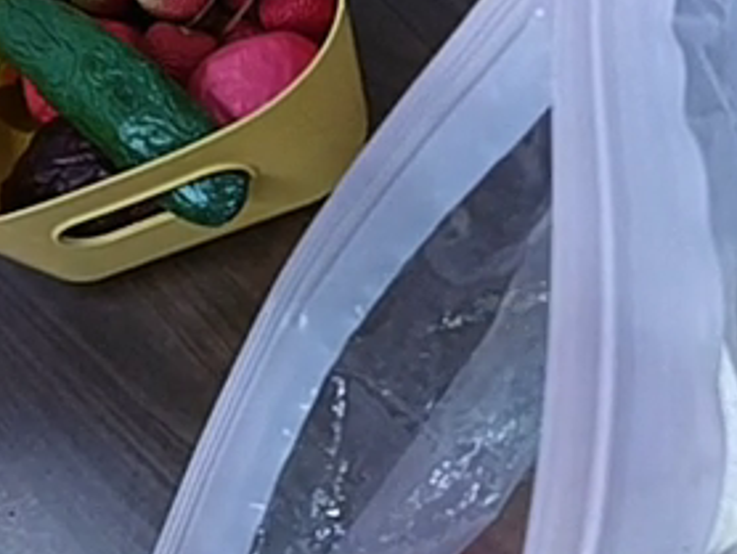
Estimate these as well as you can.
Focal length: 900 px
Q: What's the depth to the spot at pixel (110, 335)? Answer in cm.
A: That's 42.4cm.
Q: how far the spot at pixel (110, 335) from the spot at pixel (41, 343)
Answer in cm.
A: 3.9cm or so.
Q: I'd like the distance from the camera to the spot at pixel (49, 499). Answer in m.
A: Looks like 0.403m.
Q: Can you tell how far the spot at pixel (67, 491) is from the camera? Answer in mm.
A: Roughly 403mm.
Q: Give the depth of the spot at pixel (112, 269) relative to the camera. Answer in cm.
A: Its depth is about 41.2cm.
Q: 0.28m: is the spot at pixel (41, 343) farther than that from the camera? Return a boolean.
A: True
